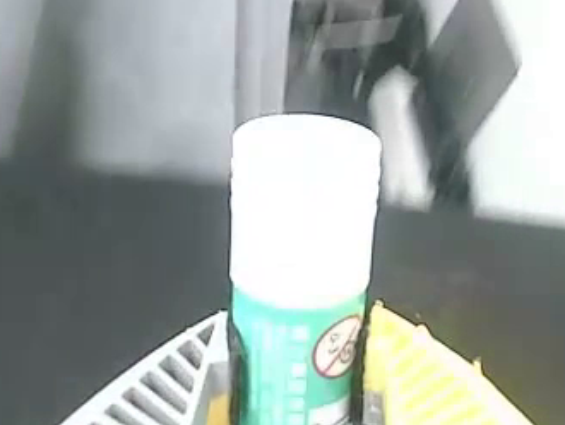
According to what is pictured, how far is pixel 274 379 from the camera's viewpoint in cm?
12.3

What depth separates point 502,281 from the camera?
545 mm

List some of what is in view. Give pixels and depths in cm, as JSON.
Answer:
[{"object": "glue stick", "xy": [303, 393], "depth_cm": 12.4}]

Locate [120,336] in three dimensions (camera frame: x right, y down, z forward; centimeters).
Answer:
(-9.0, 7.0, 44.6)

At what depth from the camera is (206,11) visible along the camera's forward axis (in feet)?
1.641

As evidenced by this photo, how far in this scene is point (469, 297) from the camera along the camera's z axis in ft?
1.734

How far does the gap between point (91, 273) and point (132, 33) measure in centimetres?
15.8

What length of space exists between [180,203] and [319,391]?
399 millimetres

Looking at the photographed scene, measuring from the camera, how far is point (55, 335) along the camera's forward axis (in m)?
0.438

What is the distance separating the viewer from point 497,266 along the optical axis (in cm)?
55.3

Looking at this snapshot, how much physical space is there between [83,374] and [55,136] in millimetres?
202

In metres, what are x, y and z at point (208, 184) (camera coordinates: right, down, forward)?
(-0.050, -0.019, 0.533)

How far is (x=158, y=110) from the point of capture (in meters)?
0.554

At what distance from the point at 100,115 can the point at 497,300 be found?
30.5 cm

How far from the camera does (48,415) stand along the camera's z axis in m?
0.409
